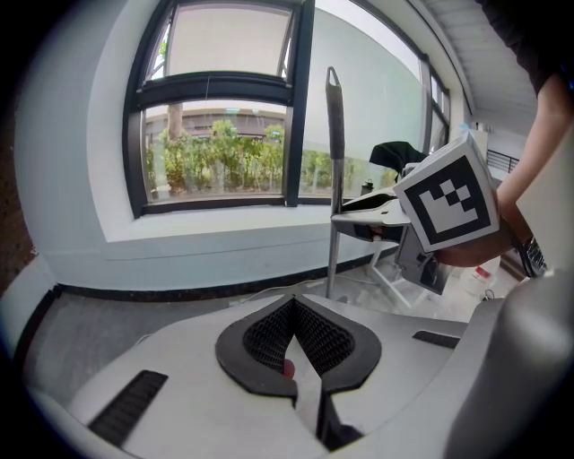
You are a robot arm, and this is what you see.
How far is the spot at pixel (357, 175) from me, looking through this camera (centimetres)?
100.5 centimetres

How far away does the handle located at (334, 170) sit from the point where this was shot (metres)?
0.170 metres

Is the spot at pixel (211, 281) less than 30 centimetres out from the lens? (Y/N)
N

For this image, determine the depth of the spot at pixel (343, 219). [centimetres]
17.7 centimetres

